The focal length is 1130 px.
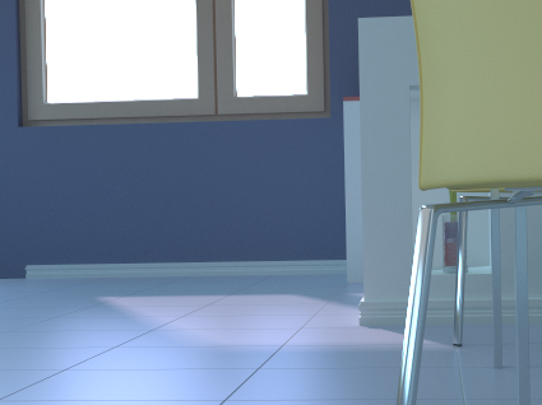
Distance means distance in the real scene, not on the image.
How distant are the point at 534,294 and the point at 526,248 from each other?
1.44m

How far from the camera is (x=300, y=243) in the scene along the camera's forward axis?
5.18 meters

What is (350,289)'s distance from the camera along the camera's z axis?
4.17 metres

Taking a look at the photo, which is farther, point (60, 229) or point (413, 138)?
point (60, 229)

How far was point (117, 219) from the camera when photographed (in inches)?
209

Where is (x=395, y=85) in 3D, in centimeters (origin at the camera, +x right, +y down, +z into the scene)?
(32, -30, 293)

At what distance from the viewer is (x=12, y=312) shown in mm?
3569

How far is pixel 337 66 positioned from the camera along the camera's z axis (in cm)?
515

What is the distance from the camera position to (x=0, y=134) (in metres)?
5.38

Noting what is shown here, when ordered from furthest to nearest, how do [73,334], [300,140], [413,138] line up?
[300,140]
[413,138]
[73,334]

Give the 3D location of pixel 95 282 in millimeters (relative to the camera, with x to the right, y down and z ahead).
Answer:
(-769, 350, 4980)

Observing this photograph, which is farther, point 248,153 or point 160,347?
point 248,153

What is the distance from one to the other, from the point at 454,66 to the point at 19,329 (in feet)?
7.07

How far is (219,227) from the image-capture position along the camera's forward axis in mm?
5231

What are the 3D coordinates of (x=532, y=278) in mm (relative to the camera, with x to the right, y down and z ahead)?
(672, 195, 2877)

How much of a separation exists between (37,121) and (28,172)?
0.83 ft

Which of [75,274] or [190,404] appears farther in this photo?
[75,274]

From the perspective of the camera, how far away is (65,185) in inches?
210

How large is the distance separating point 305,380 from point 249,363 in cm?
26

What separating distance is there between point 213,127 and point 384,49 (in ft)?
7.78

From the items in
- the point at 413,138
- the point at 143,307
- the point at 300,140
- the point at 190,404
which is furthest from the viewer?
the point at 300,140

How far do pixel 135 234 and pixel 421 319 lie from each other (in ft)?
13.7

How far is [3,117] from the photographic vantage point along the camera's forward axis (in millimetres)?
5380
